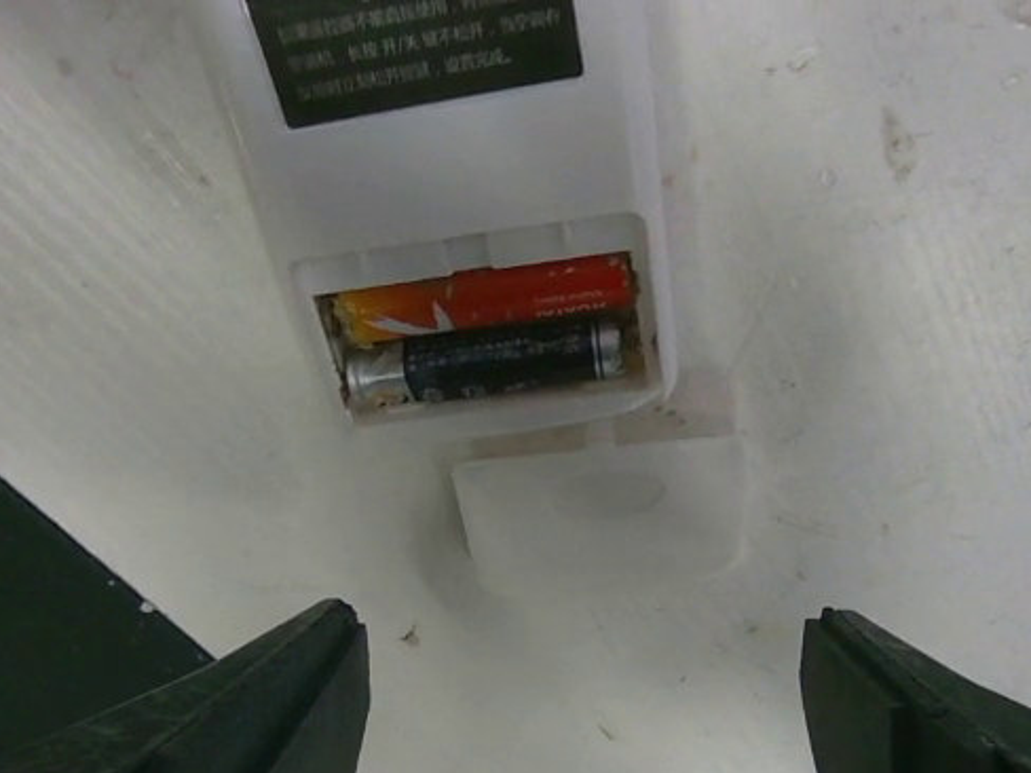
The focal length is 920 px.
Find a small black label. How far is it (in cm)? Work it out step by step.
Position in the image: (368, 58)
Opposite edges: (269, 64), (582, 64)
Span in pixels = 582 − 269 = 313 px
True span ≈ 3.7 cm
Distance = focal length × true span ÷ span in pixels = 920 × 3.7 ÷ 313 = 10.9 cm
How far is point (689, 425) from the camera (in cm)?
15.9
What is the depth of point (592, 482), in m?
0.166
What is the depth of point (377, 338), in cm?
13.3
